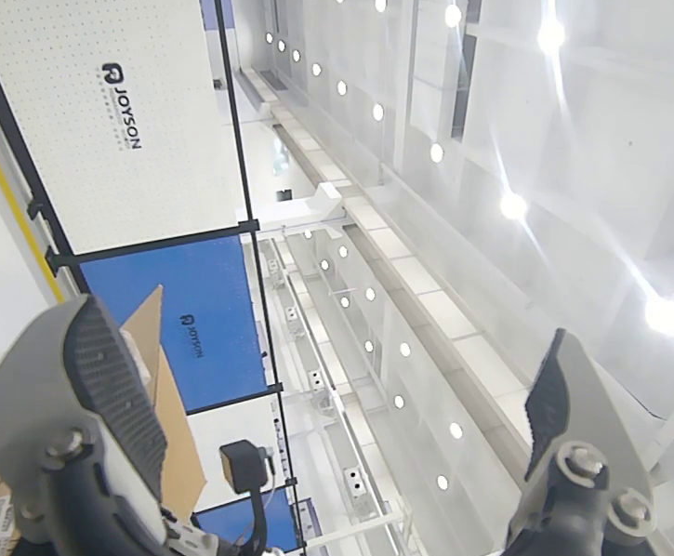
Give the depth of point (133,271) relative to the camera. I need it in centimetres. Around 266.1 cm
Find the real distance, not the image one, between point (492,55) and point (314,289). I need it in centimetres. Around 520.8 cm
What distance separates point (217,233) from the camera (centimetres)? Around 270.4 cm
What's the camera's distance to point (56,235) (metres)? Around 2.405 m
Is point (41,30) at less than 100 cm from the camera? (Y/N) N
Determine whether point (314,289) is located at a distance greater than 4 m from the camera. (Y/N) Y
